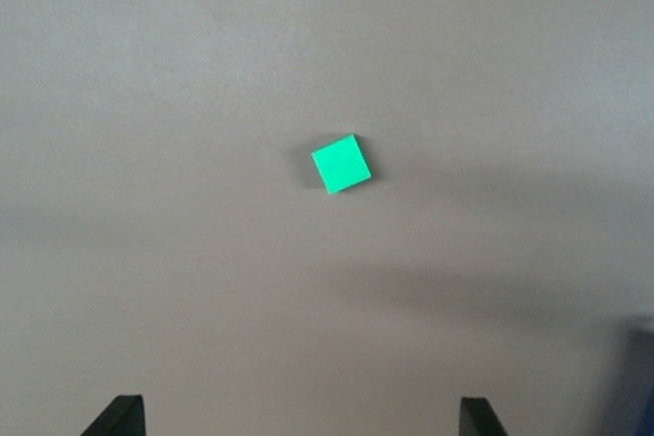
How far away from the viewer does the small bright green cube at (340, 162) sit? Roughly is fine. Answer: around 42 centimeters
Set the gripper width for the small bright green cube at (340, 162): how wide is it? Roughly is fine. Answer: around 4 centimeters
